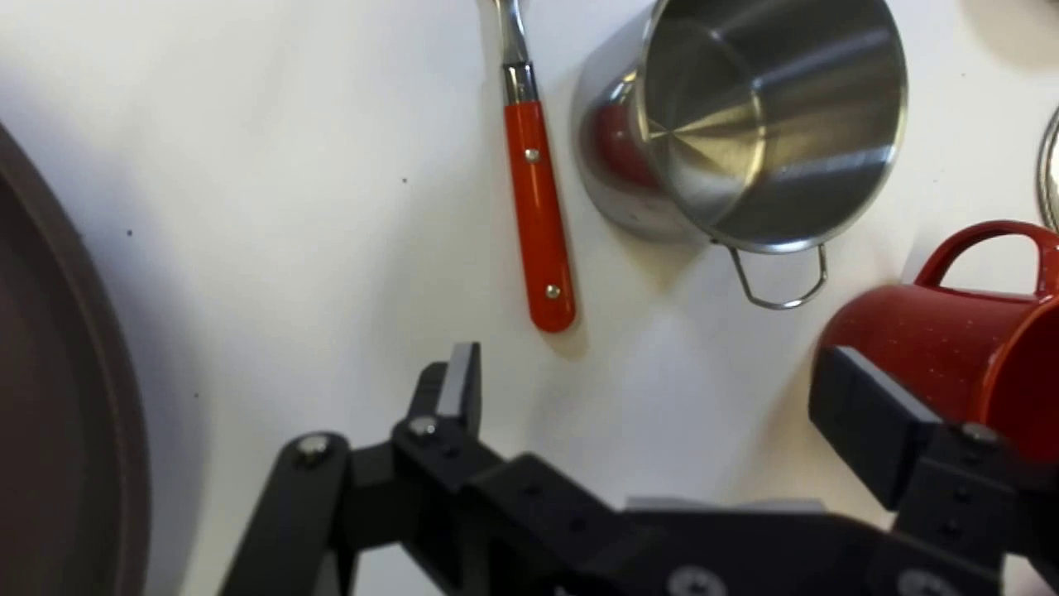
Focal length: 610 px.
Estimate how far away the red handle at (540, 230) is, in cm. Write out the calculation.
Physical size ≈ 8.6 cm
Edge pixels: (519, 104), (557, 332)
Size in the image = √((557 − 519)² + (332 − 104)²) = 231 px
Depth = focal length × physical size ÷ size in the image = 610 × 8.6 ÷ 231 = 22.7 cm
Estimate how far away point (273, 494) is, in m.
0.097
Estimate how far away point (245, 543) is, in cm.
8.8
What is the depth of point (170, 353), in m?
0.207
